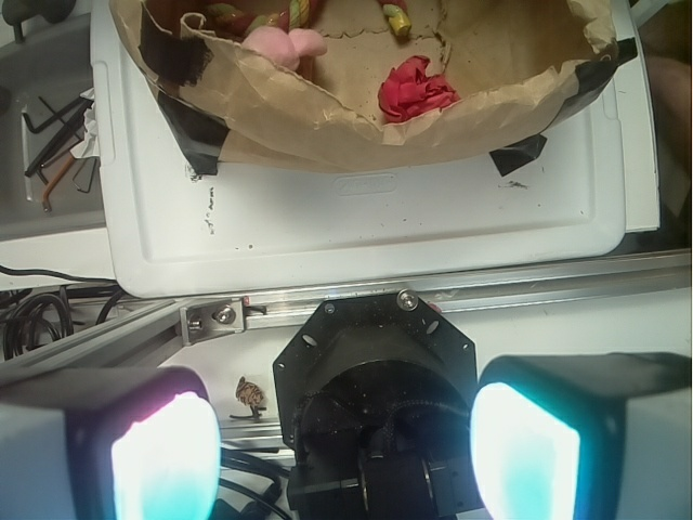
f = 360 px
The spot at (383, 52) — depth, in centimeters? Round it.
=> It's roughly 27 cm from the lens.
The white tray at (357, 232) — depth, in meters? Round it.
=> Depth: 0.27 m.
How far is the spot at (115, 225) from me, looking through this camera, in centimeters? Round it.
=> The camera is 26 cm from the spot at (115, 225).
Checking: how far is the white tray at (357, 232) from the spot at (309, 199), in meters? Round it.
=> Estimated: 0.04 m.
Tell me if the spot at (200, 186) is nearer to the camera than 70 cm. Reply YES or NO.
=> YES
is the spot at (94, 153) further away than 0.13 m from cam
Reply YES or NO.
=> YES
